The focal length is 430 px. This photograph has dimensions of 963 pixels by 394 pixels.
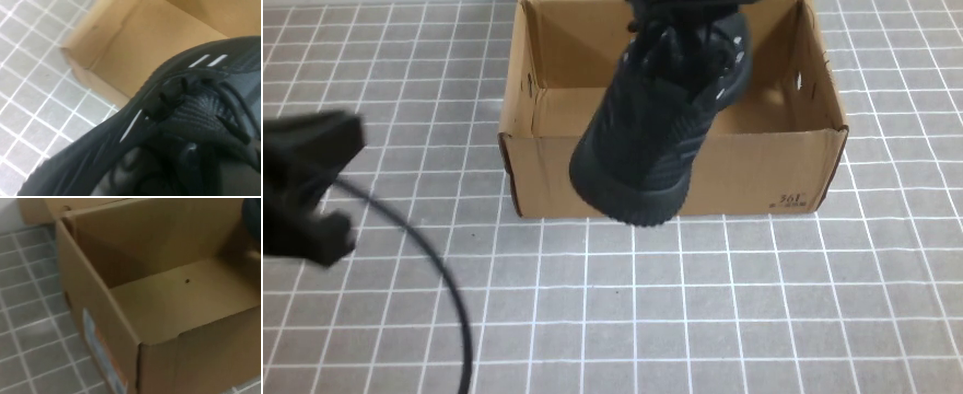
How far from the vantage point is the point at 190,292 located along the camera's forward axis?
0.561 m

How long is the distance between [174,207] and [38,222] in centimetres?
21.1

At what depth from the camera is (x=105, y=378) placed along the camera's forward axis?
0.470m

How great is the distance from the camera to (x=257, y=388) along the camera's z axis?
474 millimetres

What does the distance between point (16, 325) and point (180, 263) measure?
23.4cm

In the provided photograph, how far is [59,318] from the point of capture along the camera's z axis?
55.1 cm

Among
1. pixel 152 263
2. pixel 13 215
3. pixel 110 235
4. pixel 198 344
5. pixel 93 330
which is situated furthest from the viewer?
pixel 13 215

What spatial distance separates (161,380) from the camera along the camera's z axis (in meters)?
0.385

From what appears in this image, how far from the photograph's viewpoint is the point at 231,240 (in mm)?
617

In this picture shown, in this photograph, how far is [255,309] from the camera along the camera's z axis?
38.1 cm

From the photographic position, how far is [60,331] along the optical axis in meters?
0.533

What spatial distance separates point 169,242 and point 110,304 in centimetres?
20.5

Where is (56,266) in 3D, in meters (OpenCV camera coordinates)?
(-0.109, -0.043, 0.629)

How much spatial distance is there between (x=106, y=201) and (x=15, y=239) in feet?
0.509

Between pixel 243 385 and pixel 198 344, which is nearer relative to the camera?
pixel 198 344

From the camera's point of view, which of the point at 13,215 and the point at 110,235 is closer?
the point at 110,235

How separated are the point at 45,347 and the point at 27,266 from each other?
0.528ft

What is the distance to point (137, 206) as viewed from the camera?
0.505 m

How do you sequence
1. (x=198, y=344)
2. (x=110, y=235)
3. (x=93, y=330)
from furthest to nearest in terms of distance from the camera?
1. (x=110, y=235)
2. (x=93, y=330)
3. (x=198, y=344)

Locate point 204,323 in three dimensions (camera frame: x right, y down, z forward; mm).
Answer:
(90, 33, 520)

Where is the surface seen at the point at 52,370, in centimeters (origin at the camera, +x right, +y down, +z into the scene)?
(-8.7, 8.3, 49.0)

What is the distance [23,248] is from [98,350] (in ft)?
0.881
